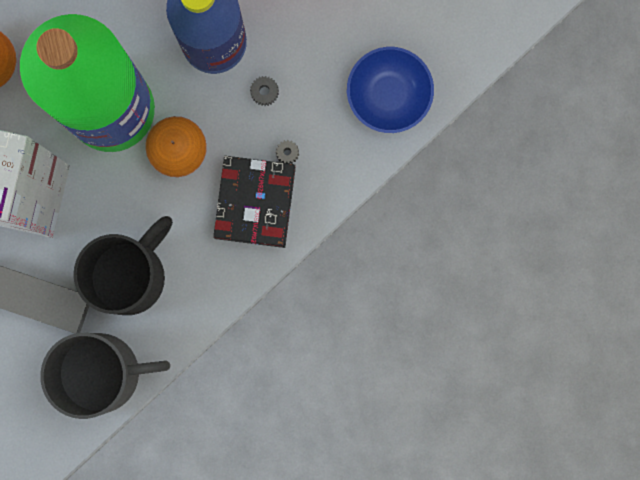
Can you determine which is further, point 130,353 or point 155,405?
point 155,405

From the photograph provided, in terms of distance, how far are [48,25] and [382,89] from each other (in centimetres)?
37.9

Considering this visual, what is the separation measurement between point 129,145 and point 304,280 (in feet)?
2.537

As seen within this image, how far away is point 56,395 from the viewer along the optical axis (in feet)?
4.573

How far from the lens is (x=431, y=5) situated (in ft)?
4.855

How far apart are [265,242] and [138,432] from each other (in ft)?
2.716

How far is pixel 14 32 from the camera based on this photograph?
1478mm

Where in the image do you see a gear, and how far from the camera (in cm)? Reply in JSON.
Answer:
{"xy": [267, 97], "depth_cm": 146.0}

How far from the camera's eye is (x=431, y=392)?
7.173 ft

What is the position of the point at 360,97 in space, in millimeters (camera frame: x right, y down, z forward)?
(40, -142, 1464)

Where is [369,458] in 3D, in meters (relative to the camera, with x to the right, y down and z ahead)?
(0.073, 0.323, 2.180)

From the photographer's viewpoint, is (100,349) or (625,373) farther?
(625,373)

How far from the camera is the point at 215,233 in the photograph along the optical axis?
143.5cm

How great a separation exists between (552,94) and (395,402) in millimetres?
519

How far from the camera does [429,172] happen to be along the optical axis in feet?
7.245

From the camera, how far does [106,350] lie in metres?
1.452

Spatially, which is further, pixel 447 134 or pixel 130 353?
pixel 447 134

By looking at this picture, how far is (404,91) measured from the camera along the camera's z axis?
4.823 ft
